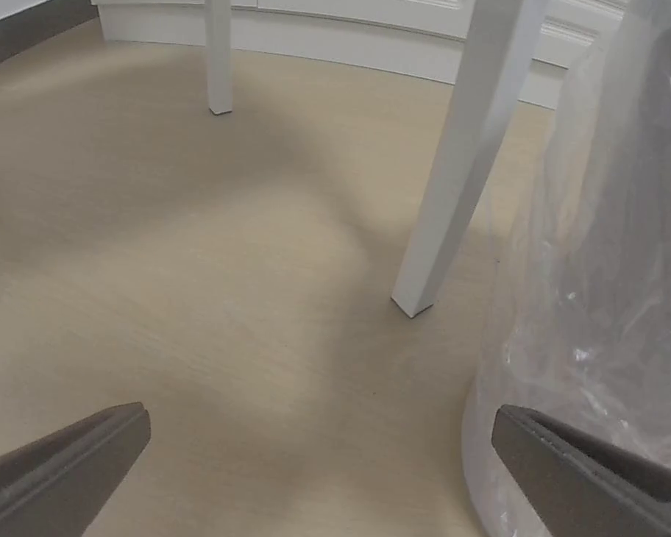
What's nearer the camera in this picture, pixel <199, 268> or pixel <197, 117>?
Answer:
pixel <199, 268>
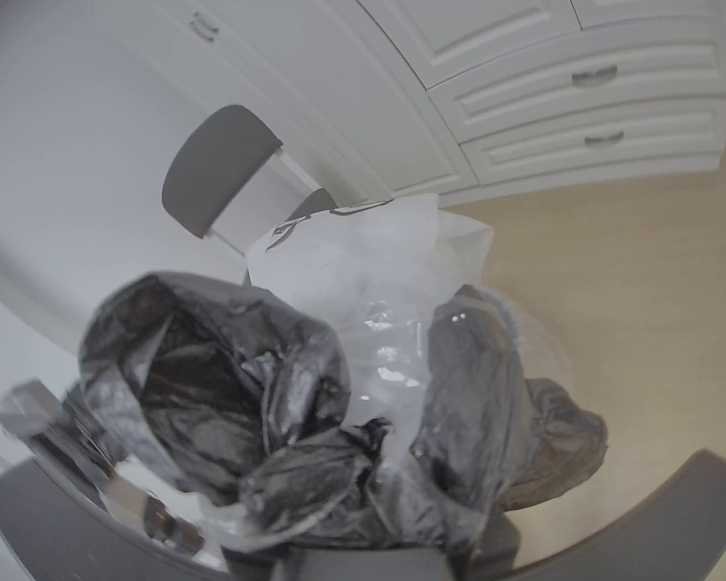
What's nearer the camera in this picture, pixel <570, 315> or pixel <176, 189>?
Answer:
pixel <570, 315>
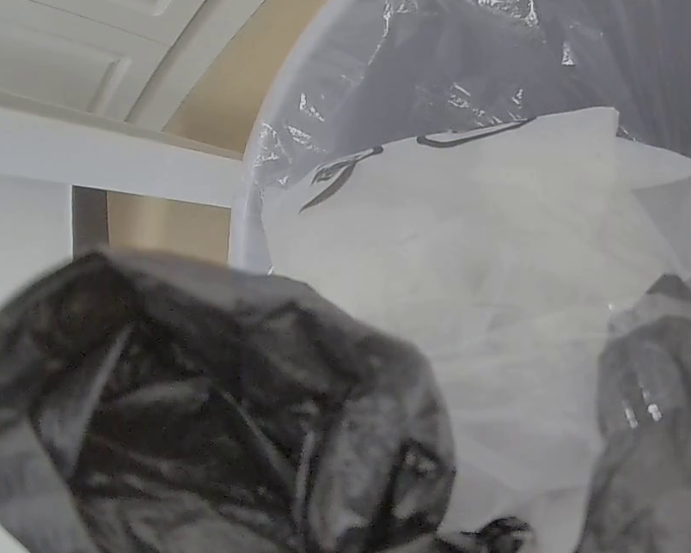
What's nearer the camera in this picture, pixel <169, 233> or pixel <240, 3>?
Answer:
pixel <240, 3>
